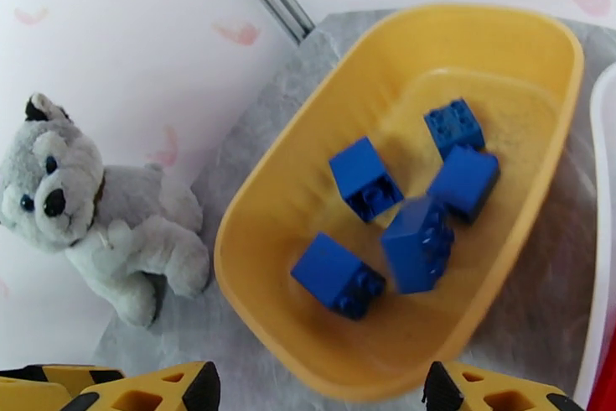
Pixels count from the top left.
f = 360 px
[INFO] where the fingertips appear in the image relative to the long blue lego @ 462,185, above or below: below
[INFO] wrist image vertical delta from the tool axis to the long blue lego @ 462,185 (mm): 8 up
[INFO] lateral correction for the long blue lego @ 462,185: right
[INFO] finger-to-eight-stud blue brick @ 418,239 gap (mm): 91
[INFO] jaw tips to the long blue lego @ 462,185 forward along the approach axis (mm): 116
